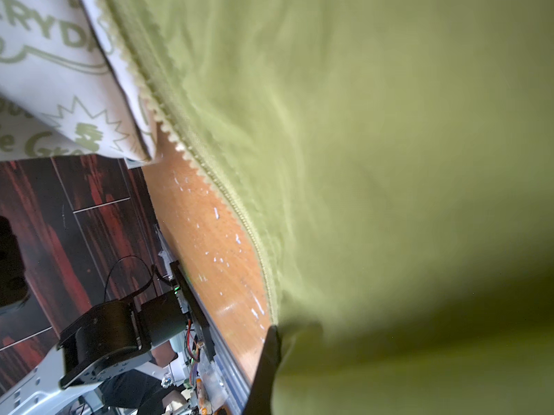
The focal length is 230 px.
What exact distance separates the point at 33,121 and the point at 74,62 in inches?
1.65

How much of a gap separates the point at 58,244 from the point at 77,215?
2.79 inches

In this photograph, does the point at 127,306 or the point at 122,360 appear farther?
the point at 127,306

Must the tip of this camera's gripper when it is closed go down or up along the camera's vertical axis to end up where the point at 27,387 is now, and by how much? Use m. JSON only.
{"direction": "down", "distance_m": 0.161}

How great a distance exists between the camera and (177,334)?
354 mm

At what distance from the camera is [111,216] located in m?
0.57

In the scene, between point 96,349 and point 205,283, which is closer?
point 205,283

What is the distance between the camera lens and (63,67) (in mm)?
97

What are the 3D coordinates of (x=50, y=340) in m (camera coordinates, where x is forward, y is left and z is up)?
(0.557, 0.533, -0.294)

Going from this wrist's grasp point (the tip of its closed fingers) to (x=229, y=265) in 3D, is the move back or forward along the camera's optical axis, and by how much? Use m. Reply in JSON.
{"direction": "forward", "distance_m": 0.063}

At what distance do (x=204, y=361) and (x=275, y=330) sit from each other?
37.7 centimetres

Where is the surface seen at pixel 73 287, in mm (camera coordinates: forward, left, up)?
(559, 482, -177)

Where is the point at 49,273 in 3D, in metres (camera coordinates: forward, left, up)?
(0.529, 0.510, -0.139)

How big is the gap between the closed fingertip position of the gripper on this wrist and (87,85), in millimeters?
130

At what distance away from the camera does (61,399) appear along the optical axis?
28.7 cm

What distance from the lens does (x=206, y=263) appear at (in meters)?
0.22

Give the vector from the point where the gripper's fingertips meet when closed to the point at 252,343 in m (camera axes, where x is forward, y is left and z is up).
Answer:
(0.070, 0.017, -0.041)

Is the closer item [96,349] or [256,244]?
[256,244]

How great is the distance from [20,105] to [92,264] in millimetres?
597

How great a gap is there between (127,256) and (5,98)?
1.960ft

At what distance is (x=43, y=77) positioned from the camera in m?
0.10

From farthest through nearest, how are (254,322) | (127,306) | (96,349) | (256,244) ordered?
(127,306) > (96,349) > (254,322) > (256,244)

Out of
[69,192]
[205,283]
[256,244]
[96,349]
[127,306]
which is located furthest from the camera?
[69,192]

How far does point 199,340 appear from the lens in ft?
1.14

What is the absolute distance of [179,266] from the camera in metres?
0.43

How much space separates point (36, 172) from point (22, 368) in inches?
16.59

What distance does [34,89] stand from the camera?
0.10 meters
